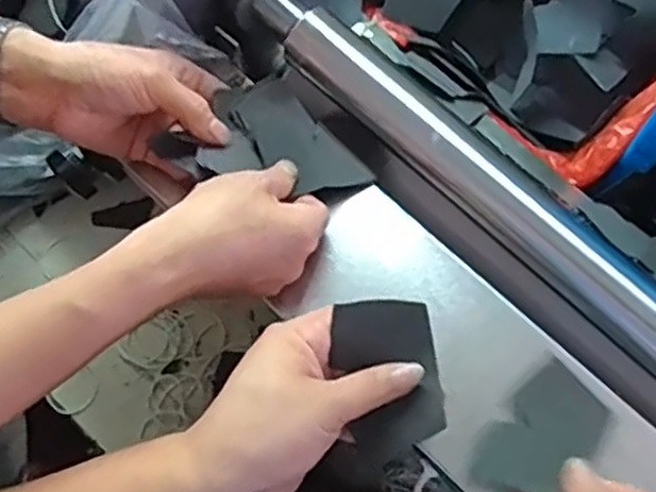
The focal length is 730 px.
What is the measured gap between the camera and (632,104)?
54.1cm

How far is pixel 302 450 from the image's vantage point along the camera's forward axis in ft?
1.11

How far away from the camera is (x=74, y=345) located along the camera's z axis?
1.145ft

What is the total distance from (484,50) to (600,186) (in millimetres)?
161

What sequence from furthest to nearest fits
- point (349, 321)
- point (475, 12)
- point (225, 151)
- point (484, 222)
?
1. point (475, 12)
2. point (484, 222)
3. point (225, 151)
4. point (349, 321)

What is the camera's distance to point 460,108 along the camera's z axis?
1.688 feet

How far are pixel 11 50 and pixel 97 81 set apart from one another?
50 mm

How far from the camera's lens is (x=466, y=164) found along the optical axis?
48.6 centimetres

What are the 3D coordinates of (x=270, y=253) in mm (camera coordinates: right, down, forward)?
(-30, 4, 390)

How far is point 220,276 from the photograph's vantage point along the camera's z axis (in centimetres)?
38.1

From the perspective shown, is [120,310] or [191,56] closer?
[120,310]

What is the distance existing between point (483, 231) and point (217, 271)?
0.21 metres

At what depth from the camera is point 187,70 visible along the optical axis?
45.0 cm

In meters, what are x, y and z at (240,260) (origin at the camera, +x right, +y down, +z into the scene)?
(-0.045, 0.008, 0.381)

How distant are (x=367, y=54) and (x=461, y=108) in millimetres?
85

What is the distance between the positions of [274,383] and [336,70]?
0.22 meters

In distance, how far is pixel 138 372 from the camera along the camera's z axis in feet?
2.01

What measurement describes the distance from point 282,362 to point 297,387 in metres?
0.01

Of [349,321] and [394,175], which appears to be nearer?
[349,321]

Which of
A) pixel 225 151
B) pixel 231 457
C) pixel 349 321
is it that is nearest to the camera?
pixel 231 457

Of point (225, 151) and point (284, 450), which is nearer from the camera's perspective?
point (284, 450)

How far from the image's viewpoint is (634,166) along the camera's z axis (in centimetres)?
53.0

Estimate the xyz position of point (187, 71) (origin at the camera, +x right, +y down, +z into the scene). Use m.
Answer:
(-0.085, -0.106, 0.450)
